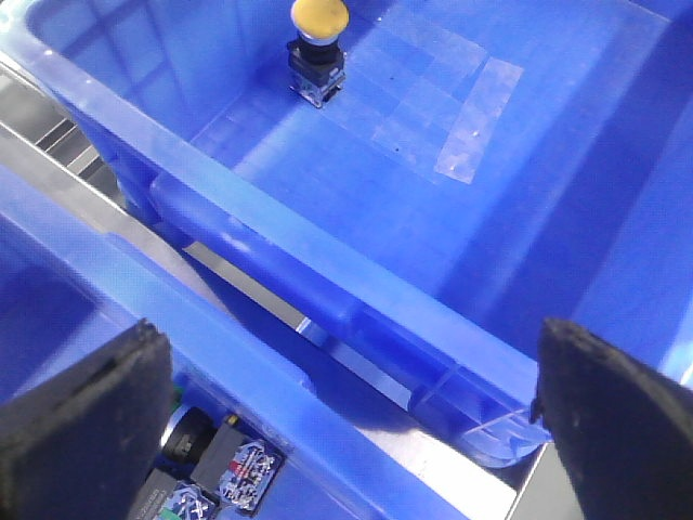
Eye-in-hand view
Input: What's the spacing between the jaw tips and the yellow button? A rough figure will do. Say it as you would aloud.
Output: Two hundred ninety-two millimetres
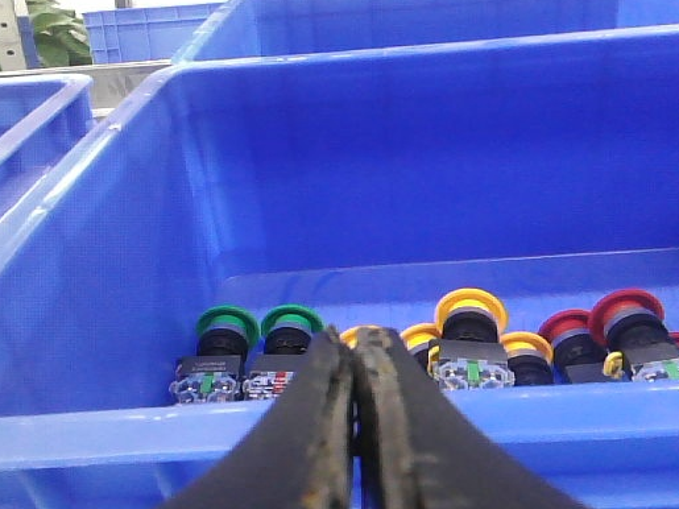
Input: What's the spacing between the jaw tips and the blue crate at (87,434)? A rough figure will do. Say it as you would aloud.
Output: Sixty-three millimetres
